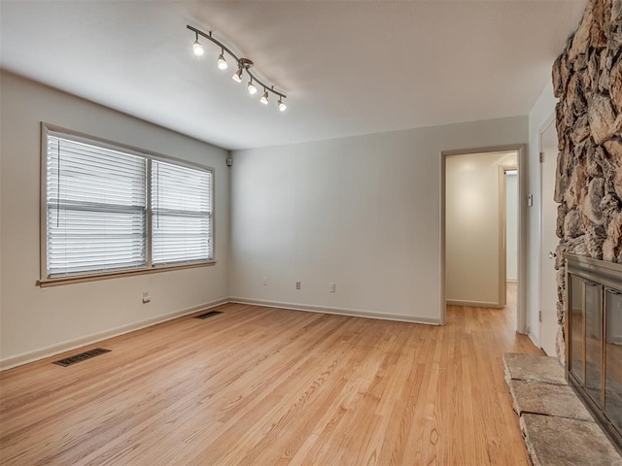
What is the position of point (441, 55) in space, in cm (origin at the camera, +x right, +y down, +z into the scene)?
(95, -129, 234)

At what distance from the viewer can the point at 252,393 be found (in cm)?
228

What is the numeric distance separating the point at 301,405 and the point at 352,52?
247 centimetres

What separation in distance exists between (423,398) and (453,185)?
380cm

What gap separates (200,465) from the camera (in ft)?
5.16

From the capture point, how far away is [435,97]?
121 inches

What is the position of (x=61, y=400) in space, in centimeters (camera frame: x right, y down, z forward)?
(-170, 115, 219)

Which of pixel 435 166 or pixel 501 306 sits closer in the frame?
pixel 435 166

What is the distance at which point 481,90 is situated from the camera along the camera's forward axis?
9.62 feet

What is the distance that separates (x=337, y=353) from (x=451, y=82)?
2634 millimetres

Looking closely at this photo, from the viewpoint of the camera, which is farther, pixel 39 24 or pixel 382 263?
pixel 382 263

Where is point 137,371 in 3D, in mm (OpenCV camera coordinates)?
(-1434, 1145, 2650)

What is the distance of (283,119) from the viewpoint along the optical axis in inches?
148

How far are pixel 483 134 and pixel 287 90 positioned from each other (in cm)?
235

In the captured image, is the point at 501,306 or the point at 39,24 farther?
the point at 501,306

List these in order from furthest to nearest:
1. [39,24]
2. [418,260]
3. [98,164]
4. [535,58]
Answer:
[418,260] > [98,164] > [535,58] > [39,24]

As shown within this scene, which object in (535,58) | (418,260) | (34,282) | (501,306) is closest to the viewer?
(535,58)

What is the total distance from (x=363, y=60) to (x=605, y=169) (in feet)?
5.47

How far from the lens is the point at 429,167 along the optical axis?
3.97 meters

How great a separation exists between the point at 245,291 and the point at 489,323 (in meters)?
3.47

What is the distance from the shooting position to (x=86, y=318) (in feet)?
10.7

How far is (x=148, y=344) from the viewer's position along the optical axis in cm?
328

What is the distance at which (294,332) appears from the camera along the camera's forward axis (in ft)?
12.1
